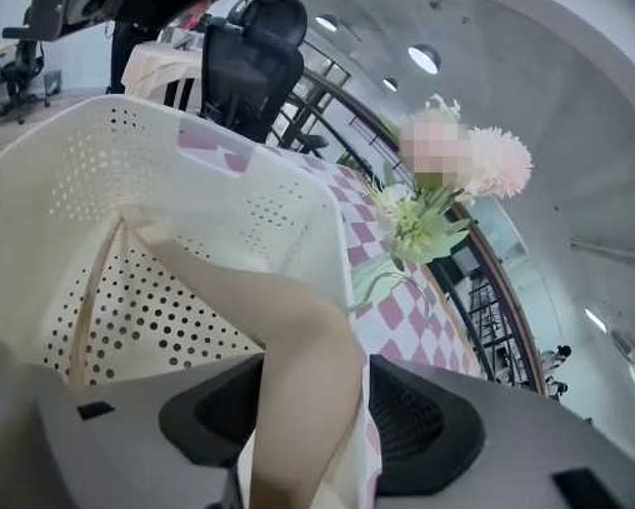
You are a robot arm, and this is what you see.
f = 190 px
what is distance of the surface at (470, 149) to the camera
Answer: Somewhere near 9.8 centimeters.
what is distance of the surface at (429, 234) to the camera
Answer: Somewhere near 17.9 centimeters.
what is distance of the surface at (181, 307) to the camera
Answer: Somewhere near 17.1 centimeters.
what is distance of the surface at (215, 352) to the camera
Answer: Somewhere near 16.9 centimeters.
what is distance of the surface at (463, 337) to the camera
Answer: Somewhere near 57.4 centimeters.
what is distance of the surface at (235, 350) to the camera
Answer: Somewhere near 18.1 centimeters.
